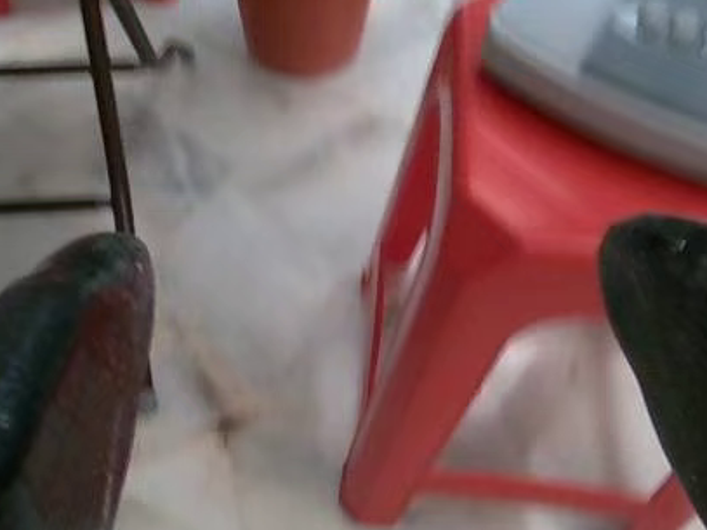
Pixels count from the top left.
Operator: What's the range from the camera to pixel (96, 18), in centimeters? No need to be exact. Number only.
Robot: 69
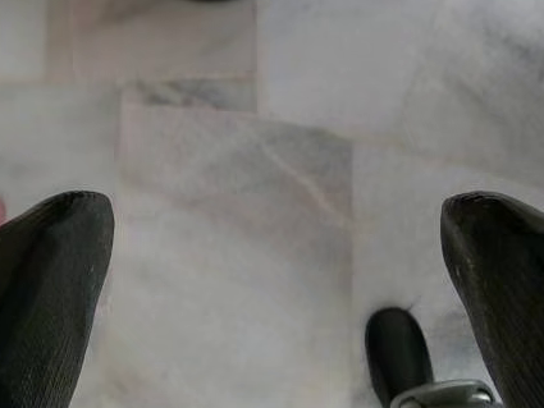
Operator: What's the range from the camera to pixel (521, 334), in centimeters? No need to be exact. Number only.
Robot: 8
